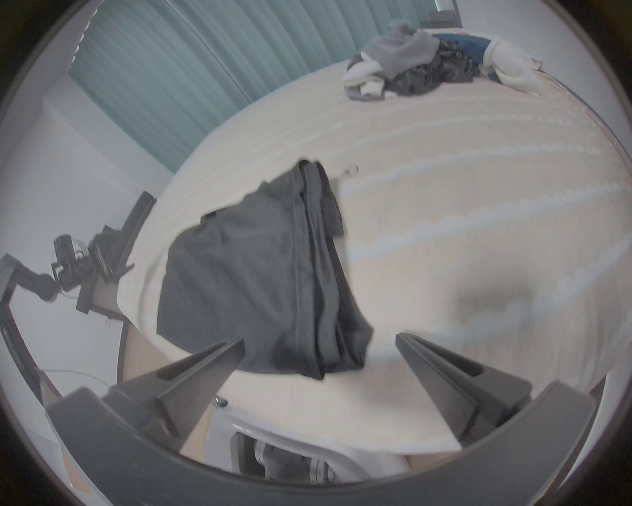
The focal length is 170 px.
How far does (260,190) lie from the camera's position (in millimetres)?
195

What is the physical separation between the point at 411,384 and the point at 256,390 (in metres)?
0.126

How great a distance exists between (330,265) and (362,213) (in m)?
0.062

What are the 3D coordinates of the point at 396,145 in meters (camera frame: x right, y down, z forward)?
(0.097, -0.129, 0.173)

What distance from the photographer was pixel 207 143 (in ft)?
2.771

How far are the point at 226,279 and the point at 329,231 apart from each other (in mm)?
117

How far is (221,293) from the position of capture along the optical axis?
0.539 ft

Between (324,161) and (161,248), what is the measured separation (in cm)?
48.9

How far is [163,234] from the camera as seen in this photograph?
42.6cm

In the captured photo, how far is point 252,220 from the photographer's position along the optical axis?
0.586 ft

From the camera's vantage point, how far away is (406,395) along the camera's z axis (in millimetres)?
81

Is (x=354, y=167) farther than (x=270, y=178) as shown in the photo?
No

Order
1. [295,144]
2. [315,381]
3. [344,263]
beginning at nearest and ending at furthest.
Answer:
[315,381] < [344,263] < [295,144]

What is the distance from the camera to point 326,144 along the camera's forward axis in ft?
0.759

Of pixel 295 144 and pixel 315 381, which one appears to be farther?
pixel 295 144

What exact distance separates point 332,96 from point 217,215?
1.312ft

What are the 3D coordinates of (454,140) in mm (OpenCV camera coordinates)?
(163, -132, 142)

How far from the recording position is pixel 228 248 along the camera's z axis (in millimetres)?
174

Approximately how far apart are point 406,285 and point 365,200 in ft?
0.292

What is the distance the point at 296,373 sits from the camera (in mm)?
111

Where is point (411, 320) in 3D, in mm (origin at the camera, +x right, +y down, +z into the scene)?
(64, 45, 101)

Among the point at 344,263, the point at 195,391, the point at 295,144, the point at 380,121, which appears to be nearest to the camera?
the point at 195,391
